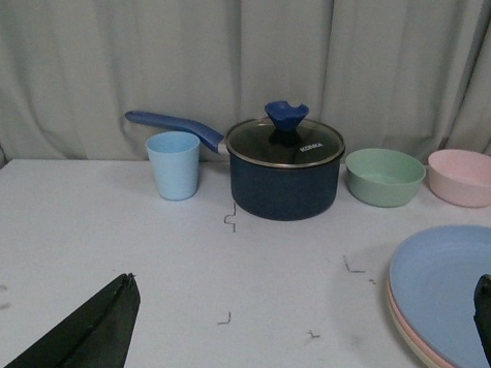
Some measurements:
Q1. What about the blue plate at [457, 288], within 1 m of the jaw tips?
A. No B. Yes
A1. B. Yes

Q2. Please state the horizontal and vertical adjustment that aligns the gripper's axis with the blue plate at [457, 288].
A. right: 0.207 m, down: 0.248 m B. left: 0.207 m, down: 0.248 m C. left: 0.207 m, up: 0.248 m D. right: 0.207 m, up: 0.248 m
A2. A. right: 0.207 m, down: 0.248 m

